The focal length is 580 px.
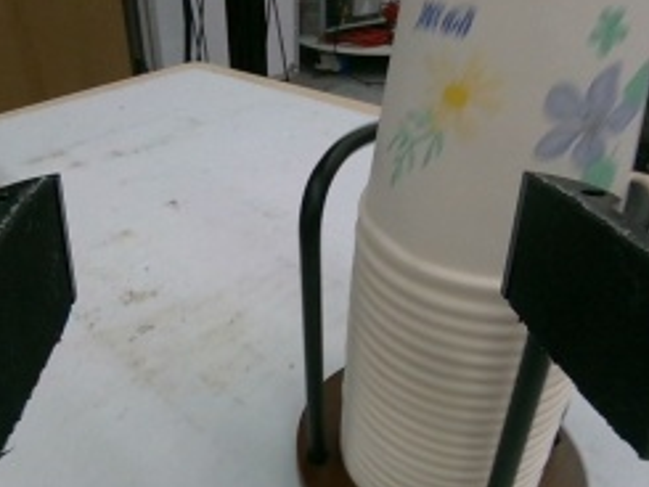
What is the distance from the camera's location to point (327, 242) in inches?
14.85

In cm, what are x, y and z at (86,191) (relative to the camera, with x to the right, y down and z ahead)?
(-19.0, -4.1, 43.8)

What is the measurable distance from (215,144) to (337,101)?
0.167 metres

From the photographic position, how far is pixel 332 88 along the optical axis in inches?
113.26

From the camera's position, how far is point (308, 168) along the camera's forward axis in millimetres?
476

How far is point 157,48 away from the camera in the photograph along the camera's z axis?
2116 mm

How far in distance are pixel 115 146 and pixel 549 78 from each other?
1.522 feet

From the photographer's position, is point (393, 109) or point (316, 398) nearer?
point (393, 109)

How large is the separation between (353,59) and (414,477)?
3184 millimetres

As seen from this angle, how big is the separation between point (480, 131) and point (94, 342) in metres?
0.235

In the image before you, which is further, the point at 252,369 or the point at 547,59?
the point at 252,369

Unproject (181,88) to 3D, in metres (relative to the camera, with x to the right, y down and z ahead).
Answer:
(-0.170, -0.185, 0.665)

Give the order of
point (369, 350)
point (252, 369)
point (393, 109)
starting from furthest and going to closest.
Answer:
1. point (252, 369)
2. point (369, 350)
3. point (393, 109)

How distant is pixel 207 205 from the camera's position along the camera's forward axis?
1.374 ft

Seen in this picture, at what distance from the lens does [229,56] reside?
167.1 centimetres

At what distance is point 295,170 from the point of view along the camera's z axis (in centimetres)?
46.9

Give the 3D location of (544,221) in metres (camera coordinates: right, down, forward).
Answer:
(0.036, -0.004, 0.101)

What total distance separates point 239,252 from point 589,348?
291 millimetres

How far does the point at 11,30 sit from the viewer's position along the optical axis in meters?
1.722

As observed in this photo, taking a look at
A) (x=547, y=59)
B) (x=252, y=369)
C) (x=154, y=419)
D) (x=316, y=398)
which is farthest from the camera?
(x=252, y=369)

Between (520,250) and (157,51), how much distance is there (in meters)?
2.247

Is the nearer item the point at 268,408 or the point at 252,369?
the point at 268,408

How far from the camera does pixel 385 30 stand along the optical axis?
310.4cm
